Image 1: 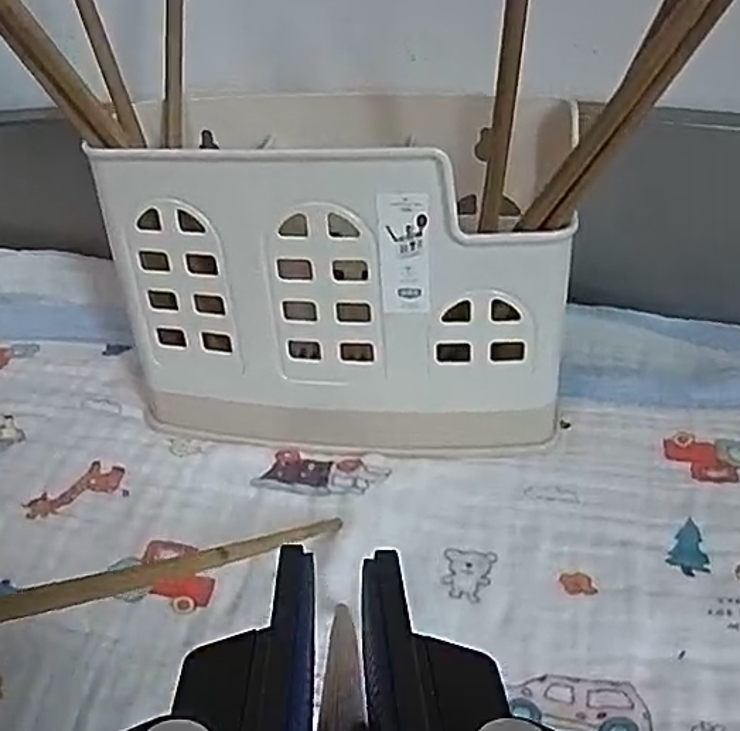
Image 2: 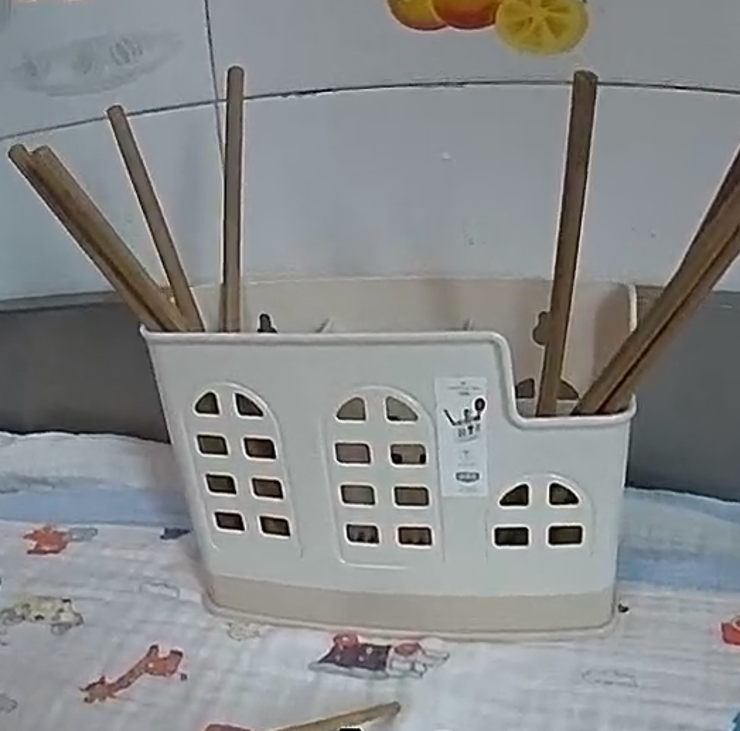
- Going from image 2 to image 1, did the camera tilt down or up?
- Down
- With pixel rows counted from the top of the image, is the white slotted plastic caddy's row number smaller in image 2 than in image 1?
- No
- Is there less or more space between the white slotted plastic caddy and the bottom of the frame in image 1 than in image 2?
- More
